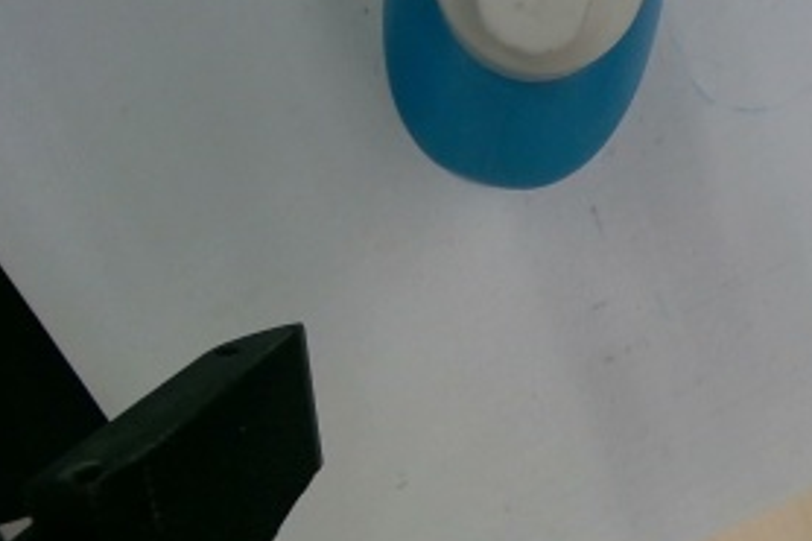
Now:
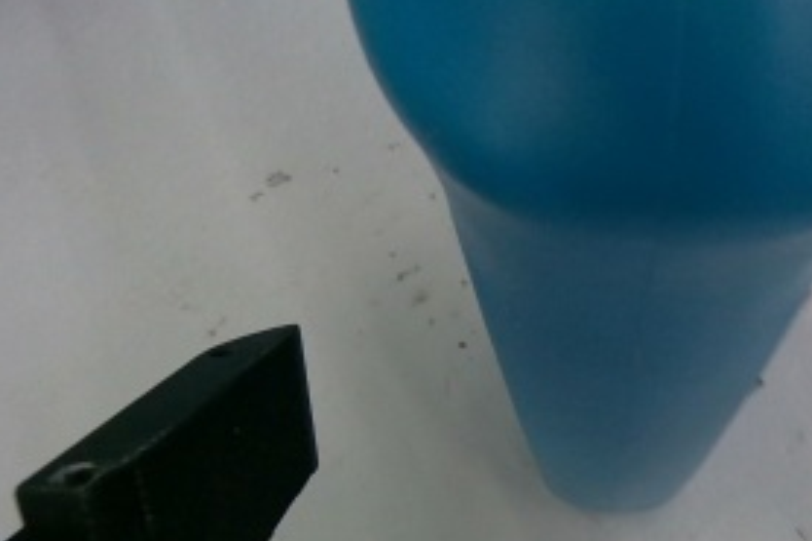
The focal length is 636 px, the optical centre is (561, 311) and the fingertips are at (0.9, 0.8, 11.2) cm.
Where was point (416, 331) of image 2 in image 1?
[352, 17]
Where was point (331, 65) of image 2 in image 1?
out of view
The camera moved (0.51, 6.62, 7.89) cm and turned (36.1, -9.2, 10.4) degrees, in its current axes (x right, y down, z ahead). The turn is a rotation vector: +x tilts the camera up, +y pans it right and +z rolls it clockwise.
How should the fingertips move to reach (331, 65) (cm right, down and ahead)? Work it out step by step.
In image 1: out of view, so can't triangulate
Depth by eye ≈ 24.9 cm
Right of the camera = (x - centre x) × depth / focal length = (331 - 561) × 24.9 / 636 = -9.0 cm
Down from the camera = (y - centre y) × depth / focal length = (65 - 311) × 24.9 / 636 = -9.6 cm
From the fingertips = (right, down, depth) - fingertips = (-9.0, -9.6, 24.9) - (0.9, 0.8, 11.2) = (-9.9, -10.4, 13.7) cm
Between the fingers? no
